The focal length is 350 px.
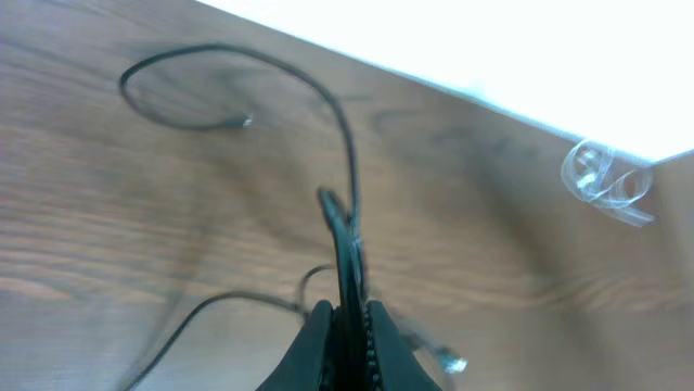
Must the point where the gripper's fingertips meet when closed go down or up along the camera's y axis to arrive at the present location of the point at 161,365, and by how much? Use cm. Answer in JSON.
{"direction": "down", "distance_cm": 11.2}

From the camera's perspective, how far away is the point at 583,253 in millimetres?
629

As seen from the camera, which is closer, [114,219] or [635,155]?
[114,219]

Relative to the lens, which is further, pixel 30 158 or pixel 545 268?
pixel 545 268

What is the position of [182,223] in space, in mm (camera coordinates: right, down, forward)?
(-163, 26, 343)

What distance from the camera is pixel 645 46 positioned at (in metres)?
0.496

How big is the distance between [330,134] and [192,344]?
28.0 centimetres

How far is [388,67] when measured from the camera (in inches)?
21.24

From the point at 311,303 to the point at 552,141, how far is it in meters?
0.585

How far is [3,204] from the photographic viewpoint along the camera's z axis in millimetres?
285

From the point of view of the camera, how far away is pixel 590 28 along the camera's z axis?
0.467 metres

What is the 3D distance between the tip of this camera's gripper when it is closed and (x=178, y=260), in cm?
28.7

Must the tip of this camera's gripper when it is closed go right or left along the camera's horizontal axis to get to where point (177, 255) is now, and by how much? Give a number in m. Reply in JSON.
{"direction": "left", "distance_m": 0.162}

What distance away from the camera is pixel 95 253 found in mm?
303

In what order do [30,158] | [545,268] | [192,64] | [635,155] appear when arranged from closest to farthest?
[30,158] < [192,64] < [545,268] < [635,155]

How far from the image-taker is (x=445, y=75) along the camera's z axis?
56.0 cm

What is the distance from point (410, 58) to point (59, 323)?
1.667ft

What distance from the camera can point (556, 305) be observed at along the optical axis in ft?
1.822

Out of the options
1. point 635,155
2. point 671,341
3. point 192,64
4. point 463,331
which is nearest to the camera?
point 192,64

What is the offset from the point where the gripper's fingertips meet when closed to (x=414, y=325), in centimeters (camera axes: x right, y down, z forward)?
(8.0, 12.3, 33.2)

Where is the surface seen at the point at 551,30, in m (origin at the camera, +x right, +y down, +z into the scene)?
(0.273, -0.223, 0.471)

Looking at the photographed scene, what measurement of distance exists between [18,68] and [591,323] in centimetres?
82.0

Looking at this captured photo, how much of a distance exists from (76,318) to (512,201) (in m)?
0.581

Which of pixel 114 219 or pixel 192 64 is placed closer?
pixel 114 219

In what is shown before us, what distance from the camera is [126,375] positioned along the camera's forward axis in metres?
0.289

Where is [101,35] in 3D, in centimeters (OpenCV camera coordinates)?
(-25.7, -16.6, 36.0)

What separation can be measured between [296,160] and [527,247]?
0.398 meters
